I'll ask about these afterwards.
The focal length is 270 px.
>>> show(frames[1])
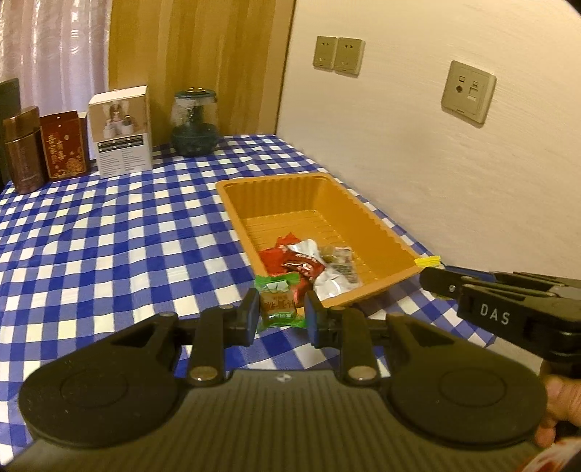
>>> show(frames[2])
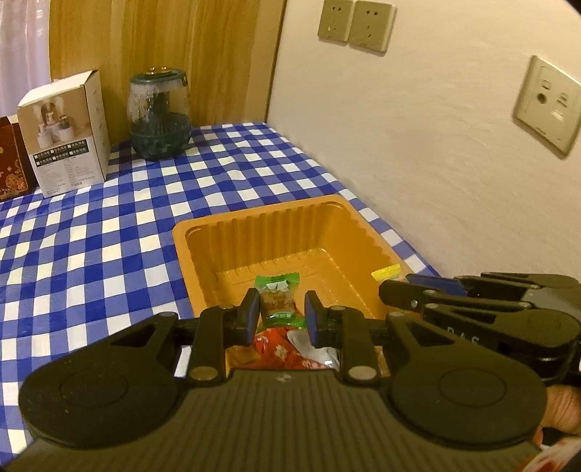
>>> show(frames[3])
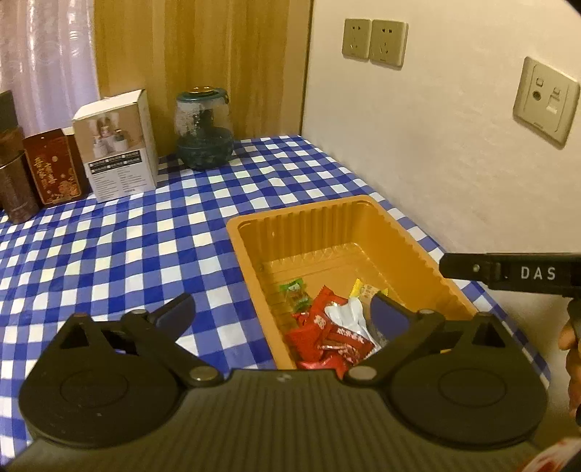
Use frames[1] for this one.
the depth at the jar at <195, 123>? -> 58.4 cm
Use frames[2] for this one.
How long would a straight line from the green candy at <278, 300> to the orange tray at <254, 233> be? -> 16.3 cm
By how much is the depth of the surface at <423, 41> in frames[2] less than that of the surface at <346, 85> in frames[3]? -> 24.6 cm
